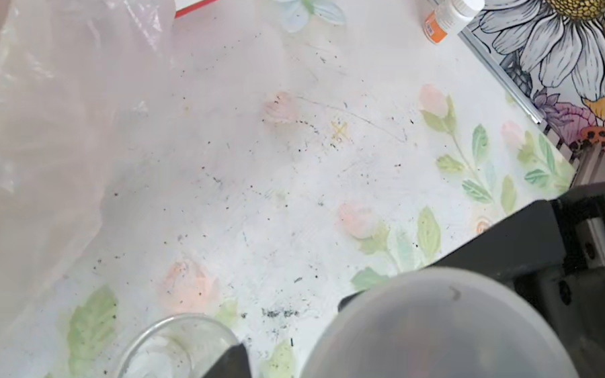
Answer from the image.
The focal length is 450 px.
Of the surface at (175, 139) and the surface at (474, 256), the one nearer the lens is the surface at (474, 256).
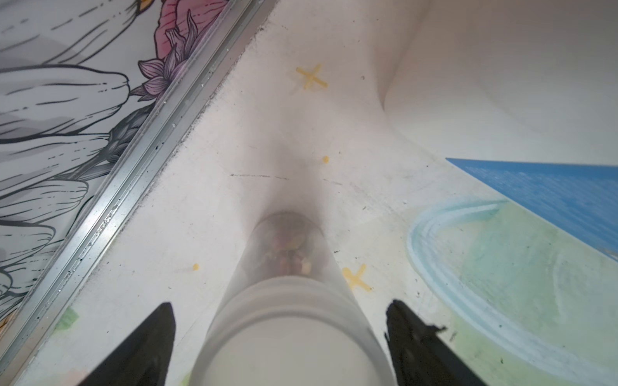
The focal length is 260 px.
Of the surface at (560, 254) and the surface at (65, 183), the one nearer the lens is the surface at (65, 183).
